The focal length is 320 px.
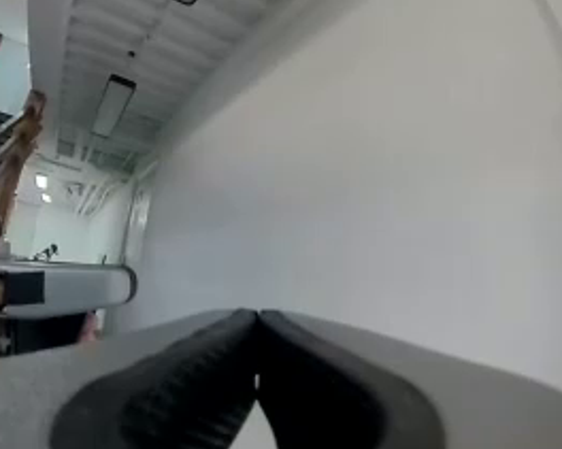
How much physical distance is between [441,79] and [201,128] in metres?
1.76

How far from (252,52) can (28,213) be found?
16.274 ft

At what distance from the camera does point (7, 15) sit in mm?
2605

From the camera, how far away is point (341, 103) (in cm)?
105.6

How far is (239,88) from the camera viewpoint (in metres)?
1.77

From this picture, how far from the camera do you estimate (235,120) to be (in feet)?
5.68

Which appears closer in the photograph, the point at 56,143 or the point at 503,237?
the point at 503,237

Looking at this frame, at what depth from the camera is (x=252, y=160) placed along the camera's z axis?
1.49m

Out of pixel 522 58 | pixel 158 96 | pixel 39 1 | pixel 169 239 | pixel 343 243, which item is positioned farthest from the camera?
pixel 158 96

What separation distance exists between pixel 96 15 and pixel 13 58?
3159 millimetres

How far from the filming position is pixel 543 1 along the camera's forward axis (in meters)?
0.52

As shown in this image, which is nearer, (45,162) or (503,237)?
(503,237)

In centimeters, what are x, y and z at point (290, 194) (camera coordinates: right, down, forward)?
(3.7, -11.1, 121.5)

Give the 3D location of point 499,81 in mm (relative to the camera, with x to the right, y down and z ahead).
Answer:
(520, -307, 628)

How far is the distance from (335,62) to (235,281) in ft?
3.31

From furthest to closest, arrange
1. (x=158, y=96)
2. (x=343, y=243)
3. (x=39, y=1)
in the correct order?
1. (x=158, y=96)
2. (x=39, y=1)
3. (x=343, y=243)

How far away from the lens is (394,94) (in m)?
0.88

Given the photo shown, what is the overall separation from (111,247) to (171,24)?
2982mm

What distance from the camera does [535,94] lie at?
56.2 centimetres

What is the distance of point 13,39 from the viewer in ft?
10.27

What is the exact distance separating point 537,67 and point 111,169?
4.33 m

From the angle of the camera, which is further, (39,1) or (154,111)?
(154,111)

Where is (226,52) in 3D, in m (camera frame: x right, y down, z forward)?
(-0.376, -1.196, 2.002)
